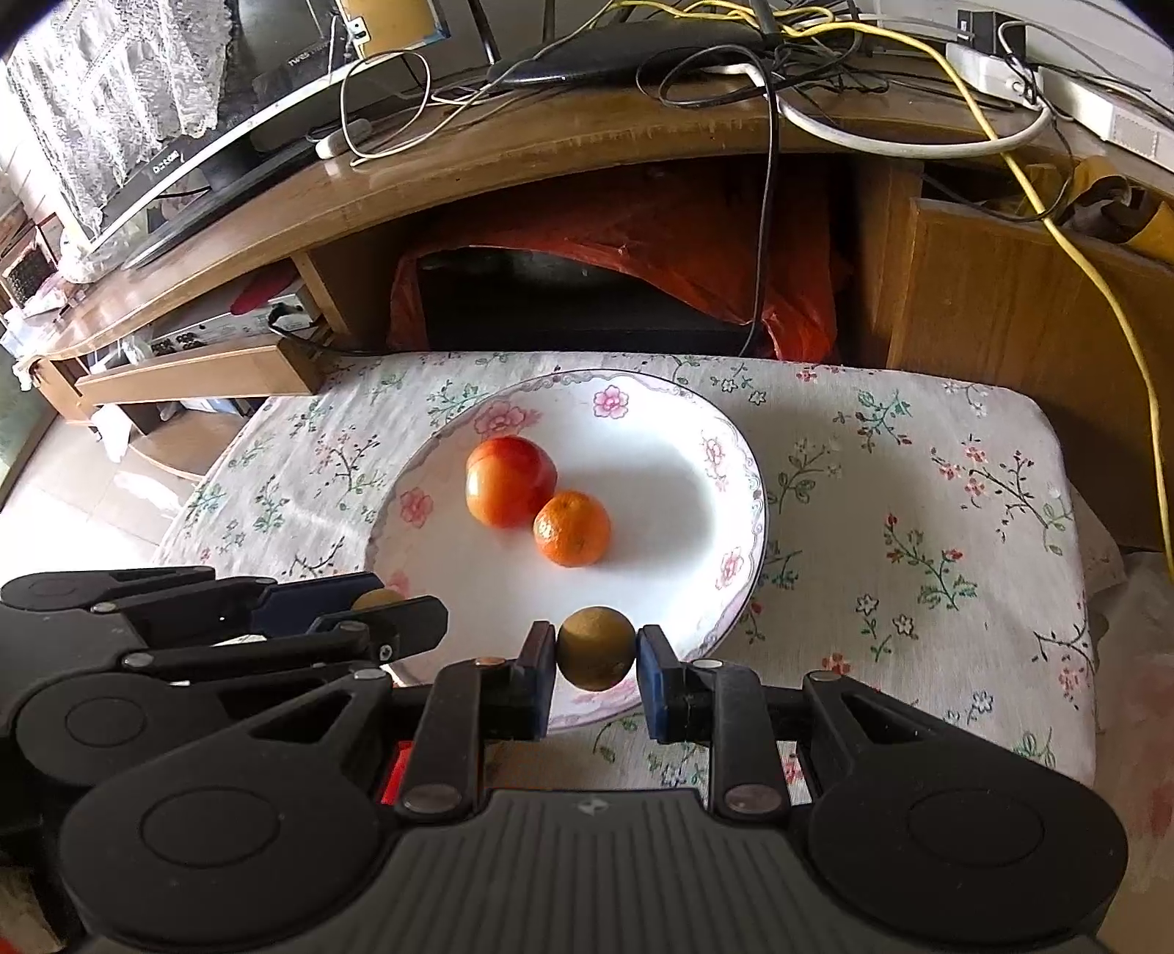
Quick check: width of the small red tomato? [cm] A rough figure will do. Spell it out.
Four centimetres
The white floral plate @ (674, 475) to the small red tomato @ (511, 478), how far? [cm] A rough figure will do. Spell it out.
Eight centimetres
How far into the scene is the small red tomato, counting from the camera? [cm] A rough figure will do. Spell it out.
Twenty-four centimetres
